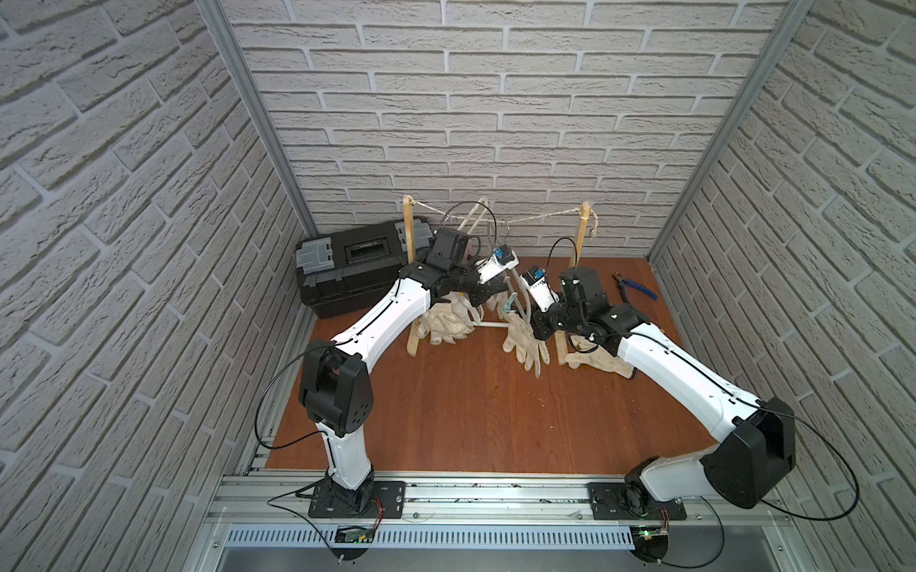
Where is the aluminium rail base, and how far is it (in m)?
(506, 524), 0.727 m
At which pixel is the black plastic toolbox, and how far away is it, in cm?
(347, 274), 95.0 cm
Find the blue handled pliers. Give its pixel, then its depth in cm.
(622, 282), 114.0 cm
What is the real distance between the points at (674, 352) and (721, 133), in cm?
72.5
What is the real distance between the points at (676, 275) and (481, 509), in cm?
91.8
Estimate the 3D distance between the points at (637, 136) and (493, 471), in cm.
93.6
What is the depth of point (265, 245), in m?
0.922
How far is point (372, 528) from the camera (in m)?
0.724
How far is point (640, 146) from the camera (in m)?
0.959
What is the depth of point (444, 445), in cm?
82.9
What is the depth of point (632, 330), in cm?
54.8
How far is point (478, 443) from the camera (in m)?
0.839
